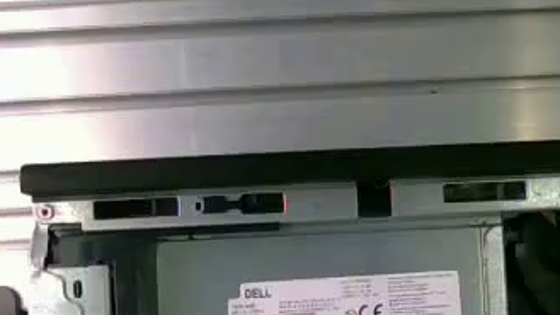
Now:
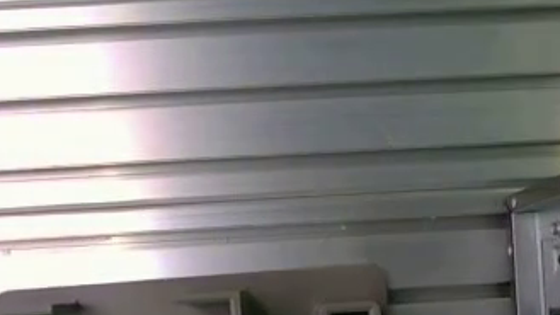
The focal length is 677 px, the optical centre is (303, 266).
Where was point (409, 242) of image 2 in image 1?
hidden
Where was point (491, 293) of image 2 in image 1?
out of view
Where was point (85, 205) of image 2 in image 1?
out of view
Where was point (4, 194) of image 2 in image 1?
out of view
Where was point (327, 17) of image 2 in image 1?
out of view
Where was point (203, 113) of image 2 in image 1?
out of view
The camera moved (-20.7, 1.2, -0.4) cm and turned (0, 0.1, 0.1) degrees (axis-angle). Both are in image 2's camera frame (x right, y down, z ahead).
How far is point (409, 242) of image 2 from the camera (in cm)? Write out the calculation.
Same point in image 1: hidden, so can't triangulate
Depth ≈ 38.3 cm
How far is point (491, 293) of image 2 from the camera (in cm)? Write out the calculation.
Same point in image 1: out of view, so can't triangulate
Depth ≈ 38.5 cm
